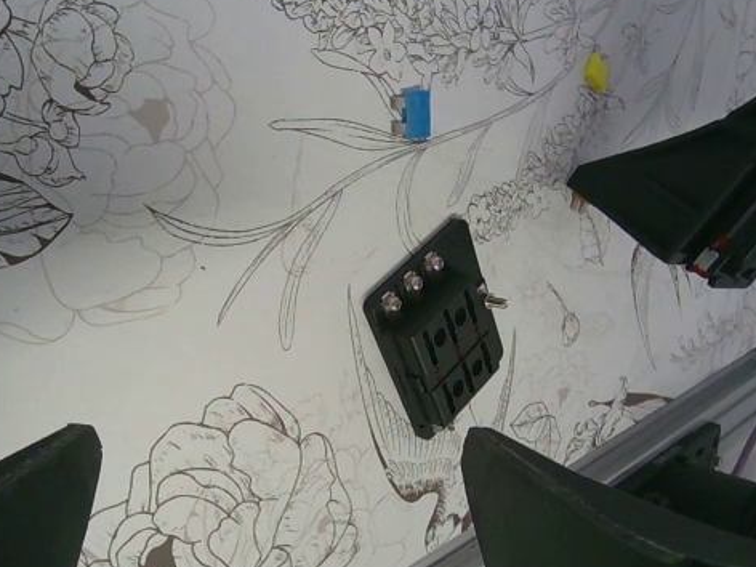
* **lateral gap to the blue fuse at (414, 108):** Right by 5.9 centimeters
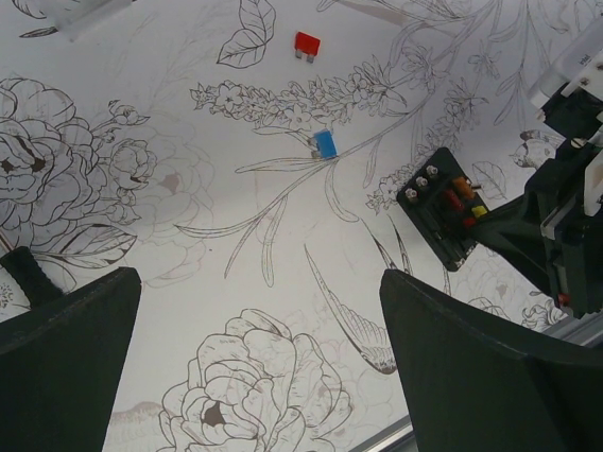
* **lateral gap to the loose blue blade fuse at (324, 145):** Right by 5.2 centimeters
